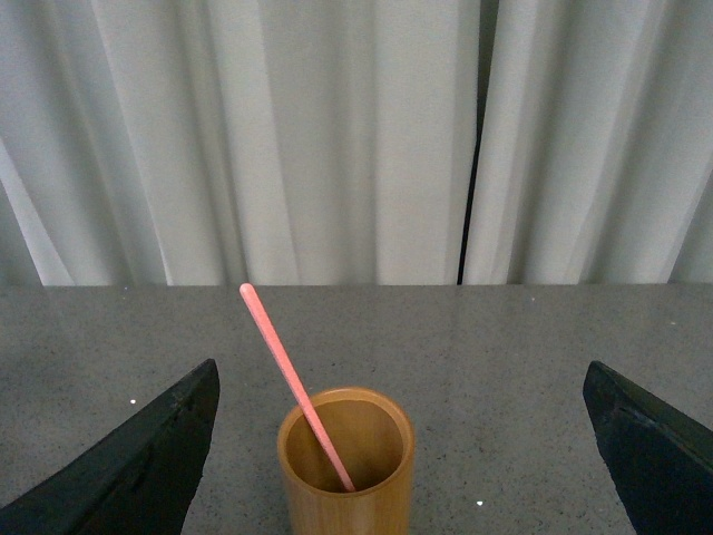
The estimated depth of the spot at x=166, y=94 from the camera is fifty-two centimetres.
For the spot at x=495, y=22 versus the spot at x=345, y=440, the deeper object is the spot at x=495, y=22.
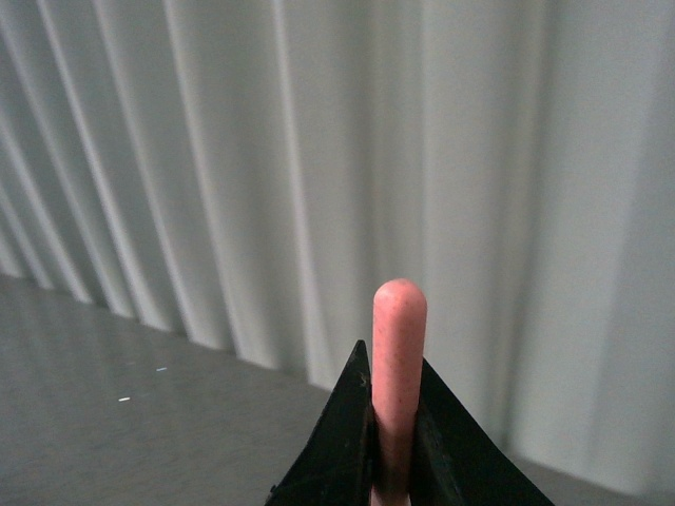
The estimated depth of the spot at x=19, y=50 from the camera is sixty-four centimetres.
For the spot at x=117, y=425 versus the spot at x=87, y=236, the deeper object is the spot at x=87, y=236.
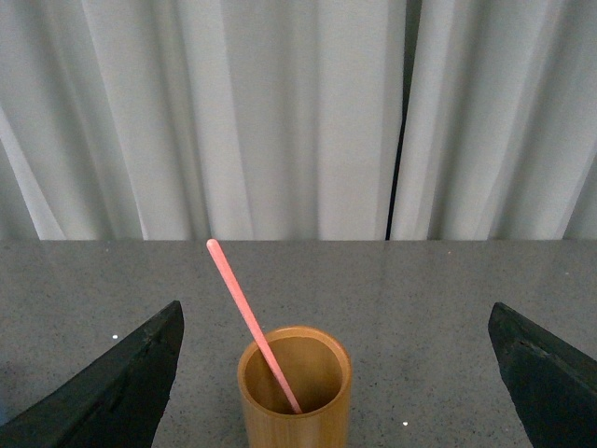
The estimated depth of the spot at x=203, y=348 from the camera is forty-five centimetres.
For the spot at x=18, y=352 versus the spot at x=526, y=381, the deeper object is the spot at x=18, y=352.
